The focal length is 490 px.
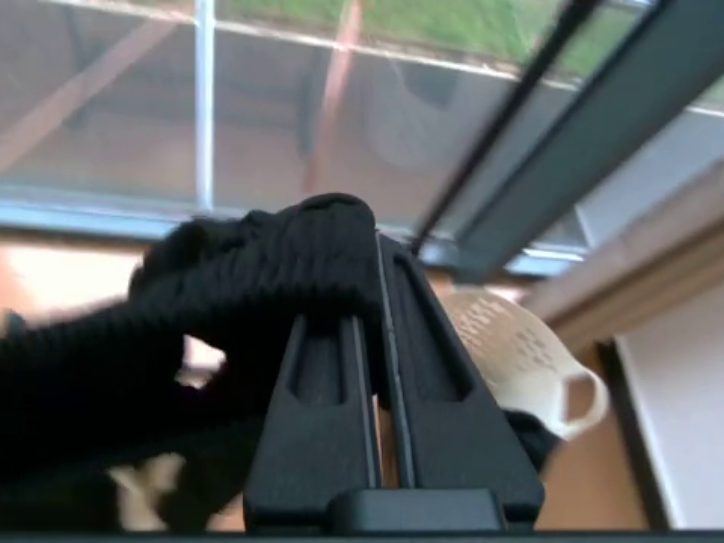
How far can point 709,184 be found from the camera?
0.997m

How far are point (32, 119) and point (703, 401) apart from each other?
1748 mm

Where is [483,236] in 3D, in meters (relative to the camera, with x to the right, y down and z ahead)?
(0.337, -0.100, 1.386)

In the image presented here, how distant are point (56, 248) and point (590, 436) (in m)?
1.639

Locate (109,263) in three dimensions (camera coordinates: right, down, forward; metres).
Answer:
(-0.703, -0.024, 1.294)

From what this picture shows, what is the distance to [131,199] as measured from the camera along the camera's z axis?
130.0cm

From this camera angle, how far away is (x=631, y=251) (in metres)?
1.133

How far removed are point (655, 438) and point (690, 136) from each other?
817mm

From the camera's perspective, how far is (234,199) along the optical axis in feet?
4.380

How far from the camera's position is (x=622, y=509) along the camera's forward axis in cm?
140.1

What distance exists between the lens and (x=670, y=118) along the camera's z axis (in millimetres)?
899

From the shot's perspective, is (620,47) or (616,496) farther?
(616,496)

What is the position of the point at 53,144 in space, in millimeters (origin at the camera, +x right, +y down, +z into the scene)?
(-738, -306, 1097)

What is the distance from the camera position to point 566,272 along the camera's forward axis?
1321mm

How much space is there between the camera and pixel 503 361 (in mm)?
1342

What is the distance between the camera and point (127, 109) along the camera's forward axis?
101.9 cm

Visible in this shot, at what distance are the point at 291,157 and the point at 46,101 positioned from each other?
553 millimetres

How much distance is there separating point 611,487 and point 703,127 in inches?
39.00

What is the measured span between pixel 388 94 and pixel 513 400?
0.836 meters

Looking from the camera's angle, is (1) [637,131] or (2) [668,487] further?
(2) [668,487]
